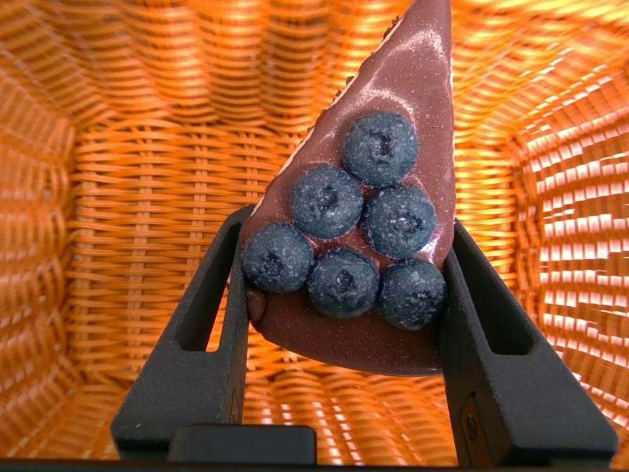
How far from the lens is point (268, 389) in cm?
19.5

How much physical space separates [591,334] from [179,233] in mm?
198

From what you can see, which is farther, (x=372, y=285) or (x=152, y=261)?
(x=152, y=261)

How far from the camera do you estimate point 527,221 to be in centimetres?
22.9

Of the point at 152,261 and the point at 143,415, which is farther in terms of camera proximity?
the point at 152,261

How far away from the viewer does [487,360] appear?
0.07 meters

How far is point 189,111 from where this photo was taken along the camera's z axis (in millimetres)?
195

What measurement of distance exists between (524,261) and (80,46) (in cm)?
22.8

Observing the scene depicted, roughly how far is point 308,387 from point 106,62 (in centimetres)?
16.4

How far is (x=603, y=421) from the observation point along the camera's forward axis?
0.06 metres

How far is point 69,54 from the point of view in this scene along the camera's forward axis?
155 millimetres

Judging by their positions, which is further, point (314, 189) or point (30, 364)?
point (30, 364)

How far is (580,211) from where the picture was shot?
0.21 m

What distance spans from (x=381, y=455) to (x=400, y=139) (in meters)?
0.13

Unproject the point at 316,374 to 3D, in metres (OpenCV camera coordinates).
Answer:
(0.001, 0.067, 0.205)

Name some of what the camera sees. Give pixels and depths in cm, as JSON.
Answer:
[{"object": "chocolate cake slice", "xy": [365, 217], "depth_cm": 9.1}]

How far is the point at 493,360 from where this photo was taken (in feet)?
0.24

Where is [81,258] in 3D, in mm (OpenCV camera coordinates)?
(-105, 10, 187)
